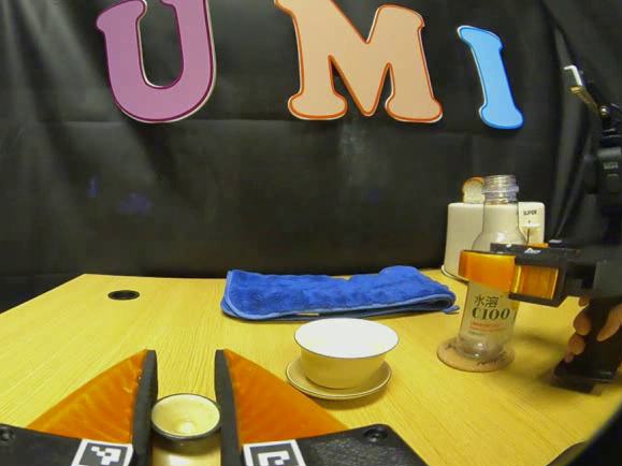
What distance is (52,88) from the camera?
0.484 meters

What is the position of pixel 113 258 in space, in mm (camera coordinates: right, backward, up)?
(-387, -610, -64)

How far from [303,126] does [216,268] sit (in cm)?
35.3

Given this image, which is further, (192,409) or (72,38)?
(72,38)

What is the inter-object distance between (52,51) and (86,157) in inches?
11.13

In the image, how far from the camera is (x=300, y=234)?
2.204 feet

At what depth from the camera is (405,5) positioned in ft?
2.009

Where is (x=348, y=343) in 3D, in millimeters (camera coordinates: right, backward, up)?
(36, -276, -102)

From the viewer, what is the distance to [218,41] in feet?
1.778

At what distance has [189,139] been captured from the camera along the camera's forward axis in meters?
0.583

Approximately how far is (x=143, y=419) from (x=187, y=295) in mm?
491

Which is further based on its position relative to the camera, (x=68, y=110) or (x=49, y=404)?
(x=68, y=110)

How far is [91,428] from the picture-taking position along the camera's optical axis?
72 millimetres

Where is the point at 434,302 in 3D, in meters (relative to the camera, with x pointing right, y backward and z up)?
(0.187, -0.477, -0.113)

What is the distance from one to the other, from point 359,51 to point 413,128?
0.658ft

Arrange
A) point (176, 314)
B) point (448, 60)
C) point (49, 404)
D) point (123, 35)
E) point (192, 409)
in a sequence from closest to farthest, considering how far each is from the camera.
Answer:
point (192, 409)
point (49, 404)
point (176, 314)
point (123, 35)
point (448, 60)

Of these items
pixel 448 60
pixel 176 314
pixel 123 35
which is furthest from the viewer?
pixel 448 60

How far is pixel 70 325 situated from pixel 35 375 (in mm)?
142

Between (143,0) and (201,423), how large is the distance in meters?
0.698

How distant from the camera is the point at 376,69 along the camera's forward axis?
61.1 cm

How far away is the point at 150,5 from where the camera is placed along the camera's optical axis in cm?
45.9

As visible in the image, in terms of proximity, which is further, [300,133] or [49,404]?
[300,133]

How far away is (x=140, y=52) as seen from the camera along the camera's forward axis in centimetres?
50.3
